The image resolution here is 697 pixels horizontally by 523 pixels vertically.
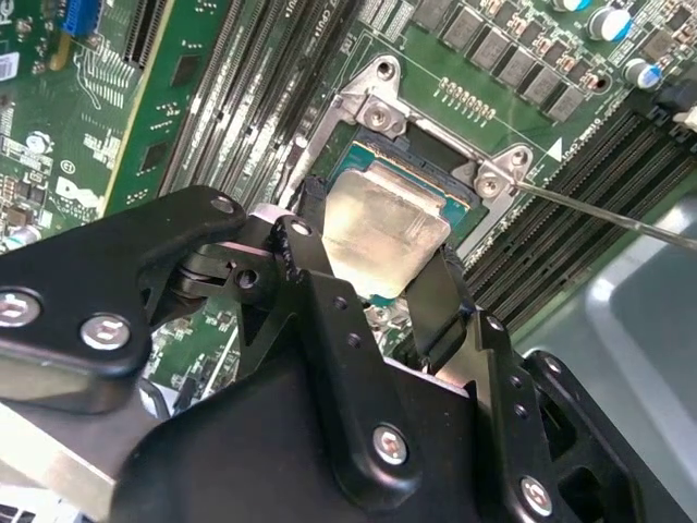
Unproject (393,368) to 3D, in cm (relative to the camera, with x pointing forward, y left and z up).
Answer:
(8.7, -1.0, -2.2)

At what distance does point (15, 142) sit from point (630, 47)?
0.207m

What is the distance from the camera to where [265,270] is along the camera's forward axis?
0.345 ft

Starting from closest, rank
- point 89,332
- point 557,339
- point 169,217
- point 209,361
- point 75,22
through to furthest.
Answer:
point 89,332, point 169,217, point 75,22, point 557,339, point 209,361

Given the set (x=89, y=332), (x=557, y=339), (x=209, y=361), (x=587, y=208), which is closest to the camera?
(x=89, y=332)

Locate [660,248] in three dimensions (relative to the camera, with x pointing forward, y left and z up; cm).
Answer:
(16.3, -12.0, 0.4)

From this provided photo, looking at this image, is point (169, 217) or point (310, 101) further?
point (310, 101)

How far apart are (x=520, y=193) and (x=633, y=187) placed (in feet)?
0.129

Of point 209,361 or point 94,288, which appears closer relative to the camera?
point 94,288

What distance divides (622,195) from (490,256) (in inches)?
2.00

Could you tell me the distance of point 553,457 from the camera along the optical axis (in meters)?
0.097

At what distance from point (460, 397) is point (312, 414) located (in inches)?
1.45

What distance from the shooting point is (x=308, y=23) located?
0.128 meters

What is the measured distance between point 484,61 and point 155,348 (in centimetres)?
18.8

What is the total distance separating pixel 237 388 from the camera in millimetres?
68

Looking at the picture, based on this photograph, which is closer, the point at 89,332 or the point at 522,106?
the point at 89,332

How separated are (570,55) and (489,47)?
26mm

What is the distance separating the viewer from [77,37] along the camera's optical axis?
5.25 inches

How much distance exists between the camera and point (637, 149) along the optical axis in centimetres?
14.4

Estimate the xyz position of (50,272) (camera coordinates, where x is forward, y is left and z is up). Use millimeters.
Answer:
(64, 44, -2)

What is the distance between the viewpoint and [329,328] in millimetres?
77

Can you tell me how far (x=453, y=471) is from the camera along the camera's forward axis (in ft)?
0.235

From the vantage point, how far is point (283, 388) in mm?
70
